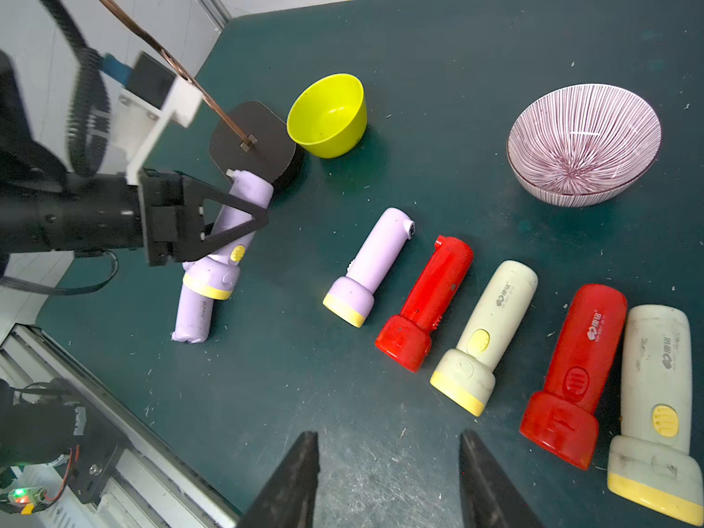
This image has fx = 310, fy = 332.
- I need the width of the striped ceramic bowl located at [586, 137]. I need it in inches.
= 5.2
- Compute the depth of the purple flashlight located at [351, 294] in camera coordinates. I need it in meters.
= 0.299
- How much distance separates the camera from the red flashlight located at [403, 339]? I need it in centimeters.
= 26.4
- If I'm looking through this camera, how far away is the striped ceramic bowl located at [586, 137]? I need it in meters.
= 0.305
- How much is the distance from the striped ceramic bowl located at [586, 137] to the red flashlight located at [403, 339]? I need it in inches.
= 10.0
